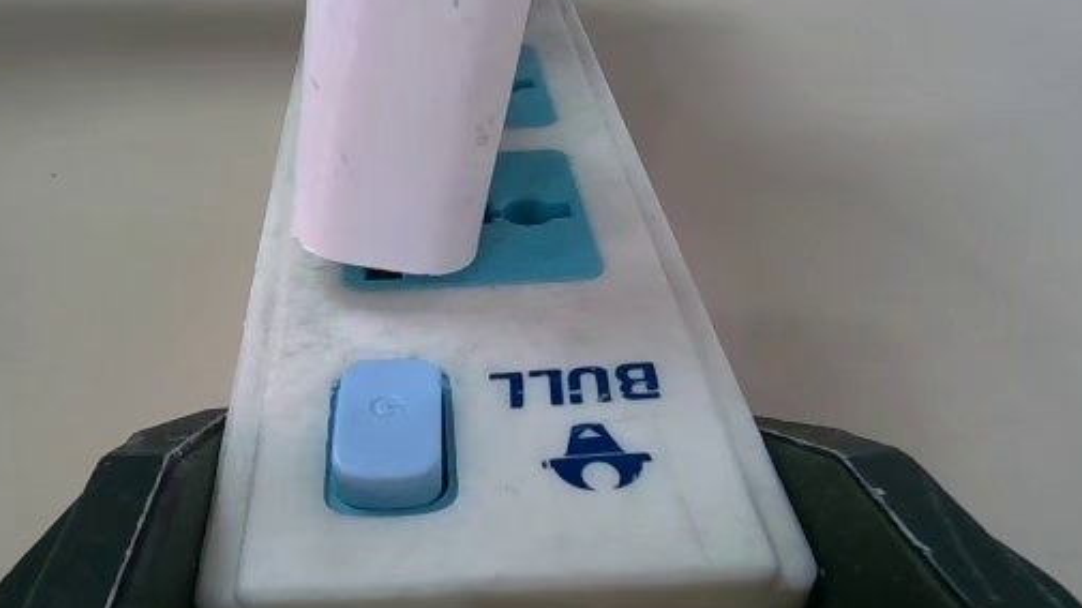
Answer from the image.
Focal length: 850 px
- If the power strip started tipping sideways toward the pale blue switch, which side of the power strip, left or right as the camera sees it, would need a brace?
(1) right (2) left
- (2)
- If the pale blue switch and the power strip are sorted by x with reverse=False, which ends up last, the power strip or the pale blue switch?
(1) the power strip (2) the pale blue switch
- (1)
